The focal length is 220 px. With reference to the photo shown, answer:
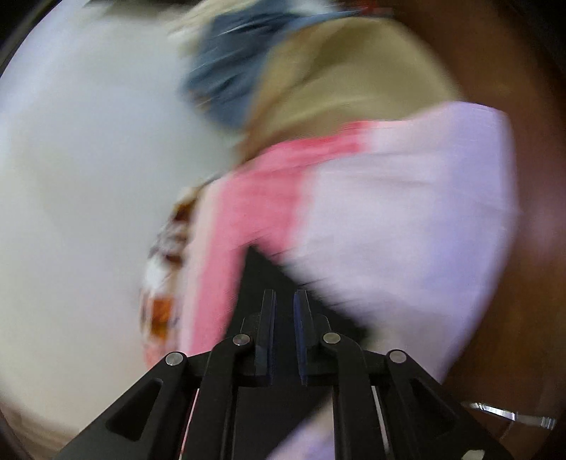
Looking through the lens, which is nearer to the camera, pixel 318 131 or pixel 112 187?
pixel 318 131

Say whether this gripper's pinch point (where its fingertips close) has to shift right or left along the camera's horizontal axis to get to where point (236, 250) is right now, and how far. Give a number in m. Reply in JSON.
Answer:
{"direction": "left", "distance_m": 0.072}

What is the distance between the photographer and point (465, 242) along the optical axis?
0.323 feet

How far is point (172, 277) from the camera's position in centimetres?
61.9

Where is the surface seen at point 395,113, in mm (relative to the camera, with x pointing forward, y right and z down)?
(219, 146, -164)

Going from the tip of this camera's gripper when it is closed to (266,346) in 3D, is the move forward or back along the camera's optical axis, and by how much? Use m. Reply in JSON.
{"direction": "back", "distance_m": 0.051}

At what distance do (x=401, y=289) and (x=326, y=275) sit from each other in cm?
6.5

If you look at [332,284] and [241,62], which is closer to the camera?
[332,284]

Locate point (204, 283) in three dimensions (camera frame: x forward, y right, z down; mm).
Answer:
(439, -166, 92)

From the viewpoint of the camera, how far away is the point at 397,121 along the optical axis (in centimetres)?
20.8

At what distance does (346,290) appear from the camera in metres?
0.16

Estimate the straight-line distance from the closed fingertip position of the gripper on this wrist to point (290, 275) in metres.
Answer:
0.09

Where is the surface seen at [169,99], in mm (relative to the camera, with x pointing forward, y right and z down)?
(601, -418, -522)

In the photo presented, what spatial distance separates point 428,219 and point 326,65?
323 mm

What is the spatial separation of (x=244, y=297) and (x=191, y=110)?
736mm

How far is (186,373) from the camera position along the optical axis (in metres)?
0.06

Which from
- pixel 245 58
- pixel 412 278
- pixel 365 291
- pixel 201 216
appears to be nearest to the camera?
pixel 412 278

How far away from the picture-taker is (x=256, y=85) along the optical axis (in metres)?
0.38

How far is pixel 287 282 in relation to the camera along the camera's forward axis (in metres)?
0.22

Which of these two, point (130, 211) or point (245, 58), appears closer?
point (245, 58)

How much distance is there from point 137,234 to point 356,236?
2.495 ft

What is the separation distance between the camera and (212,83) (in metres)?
0.48

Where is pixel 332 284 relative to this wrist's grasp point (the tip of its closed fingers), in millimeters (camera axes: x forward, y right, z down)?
(43, 39, 0)

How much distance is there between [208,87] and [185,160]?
289mm

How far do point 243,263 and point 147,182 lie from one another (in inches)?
23.41

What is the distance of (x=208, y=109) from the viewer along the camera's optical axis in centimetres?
58.5

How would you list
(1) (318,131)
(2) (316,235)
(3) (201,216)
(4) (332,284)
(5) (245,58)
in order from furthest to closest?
(3) (201,216) > (5) (245,58) > (1) (318,131) > (2) (316,235) > (4) (332,284)
